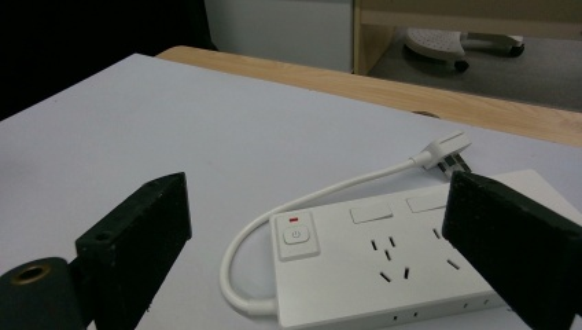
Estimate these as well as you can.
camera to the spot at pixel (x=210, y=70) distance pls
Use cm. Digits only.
49.3
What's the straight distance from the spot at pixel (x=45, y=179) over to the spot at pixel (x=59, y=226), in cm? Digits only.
9.1
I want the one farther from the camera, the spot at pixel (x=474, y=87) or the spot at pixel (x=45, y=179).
spot at pixel (x=474, y=87)
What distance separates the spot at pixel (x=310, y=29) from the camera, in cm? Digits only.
148.6
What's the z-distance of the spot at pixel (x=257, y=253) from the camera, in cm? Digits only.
23.6
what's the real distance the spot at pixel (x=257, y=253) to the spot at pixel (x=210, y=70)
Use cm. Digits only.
35.7
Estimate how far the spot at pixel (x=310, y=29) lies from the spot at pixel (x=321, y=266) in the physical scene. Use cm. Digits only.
148.9
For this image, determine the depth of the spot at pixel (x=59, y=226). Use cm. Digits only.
28.4
